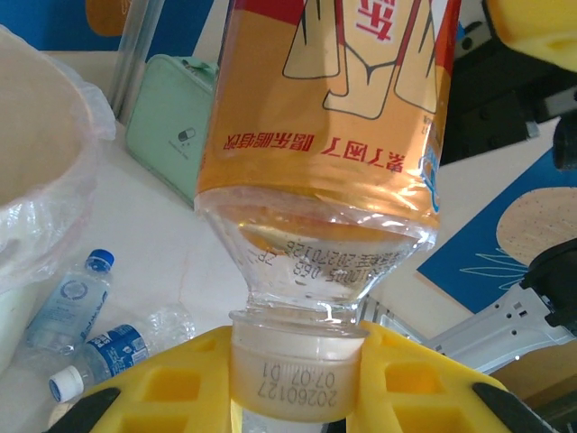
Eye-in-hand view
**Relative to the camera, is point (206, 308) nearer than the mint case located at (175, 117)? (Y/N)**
Y

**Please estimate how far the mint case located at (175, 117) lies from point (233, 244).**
Approximately 24.7 in.

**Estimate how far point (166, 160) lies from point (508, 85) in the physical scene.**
The distance is about 25.0 in.

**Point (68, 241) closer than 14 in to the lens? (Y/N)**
Y

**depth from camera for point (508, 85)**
I'd say 6.4 in.

